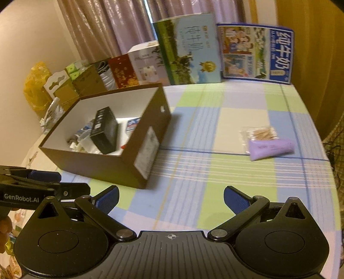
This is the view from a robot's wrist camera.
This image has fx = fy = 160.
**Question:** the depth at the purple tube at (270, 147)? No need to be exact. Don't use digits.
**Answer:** Thirty centimetres

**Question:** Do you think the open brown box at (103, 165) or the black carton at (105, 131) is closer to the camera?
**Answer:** The open brown box

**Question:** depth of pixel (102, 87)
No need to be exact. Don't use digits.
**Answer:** One hundred thirty-six centimetres

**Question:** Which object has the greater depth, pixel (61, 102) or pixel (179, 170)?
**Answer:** Pixel (61, 102)

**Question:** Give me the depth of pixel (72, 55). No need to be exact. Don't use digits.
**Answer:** One hundred forty-four centimetres

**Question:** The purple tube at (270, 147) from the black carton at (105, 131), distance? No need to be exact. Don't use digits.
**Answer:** Forty centimetres

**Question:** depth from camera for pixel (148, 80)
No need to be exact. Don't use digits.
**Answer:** Sixty-two centimetres

